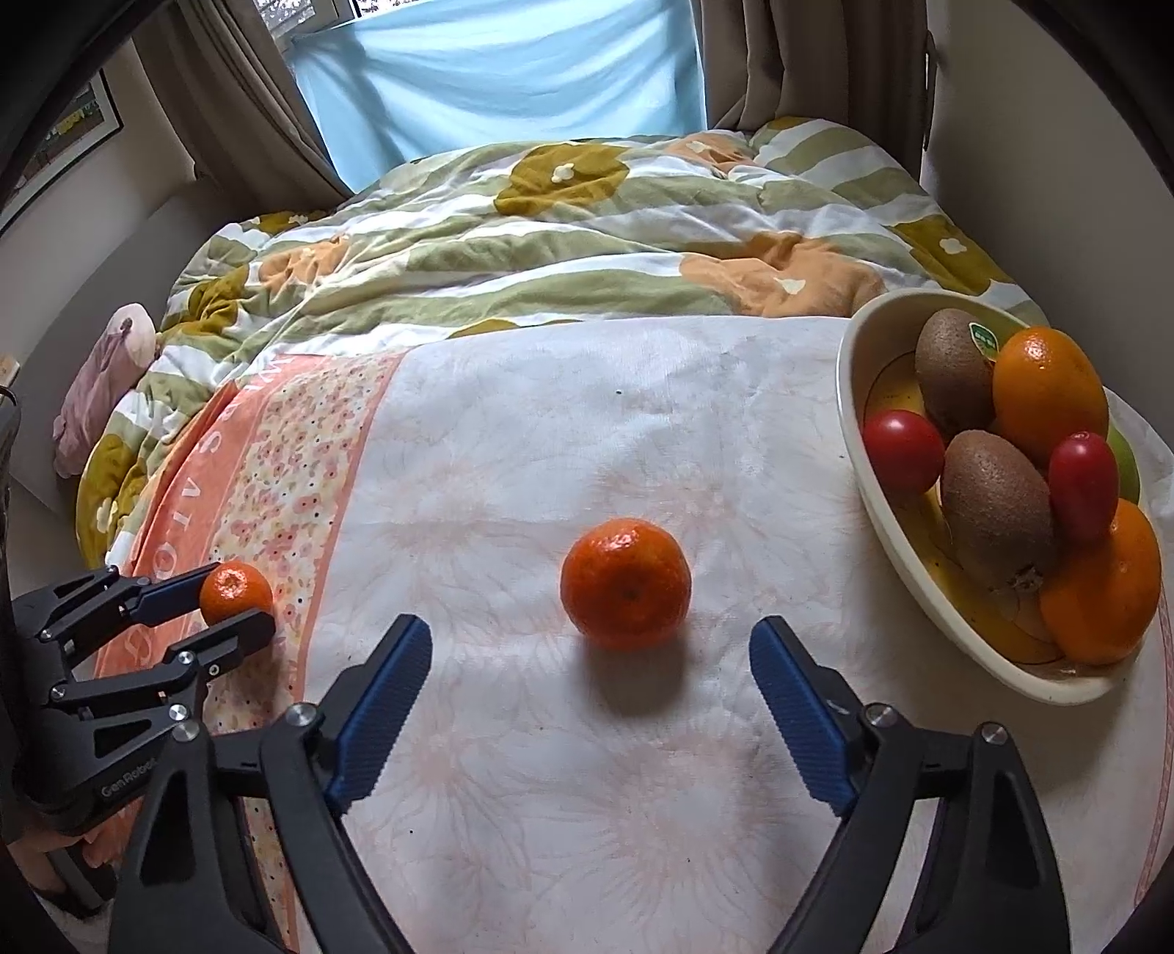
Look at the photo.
The width of the tangerine at (625, 584) is 3.7 cm.
